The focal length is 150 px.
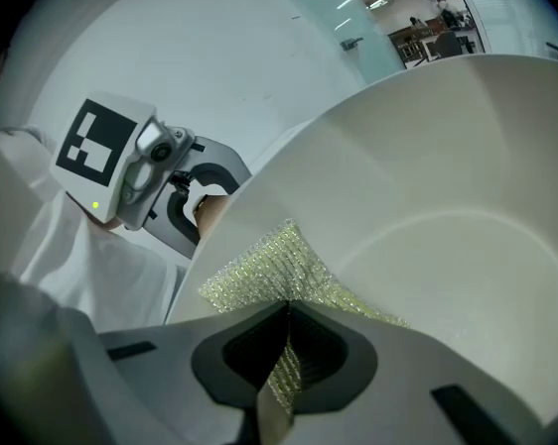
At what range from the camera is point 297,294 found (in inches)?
4.31

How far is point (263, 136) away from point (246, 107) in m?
0.21

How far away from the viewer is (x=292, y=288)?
0.11 meters

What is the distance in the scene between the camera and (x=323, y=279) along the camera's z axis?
111 millimetres

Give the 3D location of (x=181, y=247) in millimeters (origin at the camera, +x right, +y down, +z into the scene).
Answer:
(-95, 23, 132)

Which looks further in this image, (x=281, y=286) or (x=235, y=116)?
(x=235, y=116)

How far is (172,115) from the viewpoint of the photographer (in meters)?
0.66

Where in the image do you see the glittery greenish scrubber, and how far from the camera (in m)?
(263, 263), 0.119 m

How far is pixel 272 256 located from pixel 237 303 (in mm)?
50

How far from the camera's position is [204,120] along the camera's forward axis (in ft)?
2.40

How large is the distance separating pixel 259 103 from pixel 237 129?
21.6cm

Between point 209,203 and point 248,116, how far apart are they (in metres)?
0.90

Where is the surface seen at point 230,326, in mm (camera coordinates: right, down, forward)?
(-26, 55, 68)

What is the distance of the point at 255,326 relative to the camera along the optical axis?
2.77 inches

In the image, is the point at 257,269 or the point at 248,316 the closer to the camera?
the point at 248,316

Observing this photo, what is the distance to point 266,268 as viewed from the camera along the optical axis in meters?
0.12

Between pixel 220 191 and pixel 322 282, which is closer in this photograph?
pixel 322 282

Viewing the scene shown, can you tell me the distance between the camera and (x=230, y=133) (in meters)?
0.80
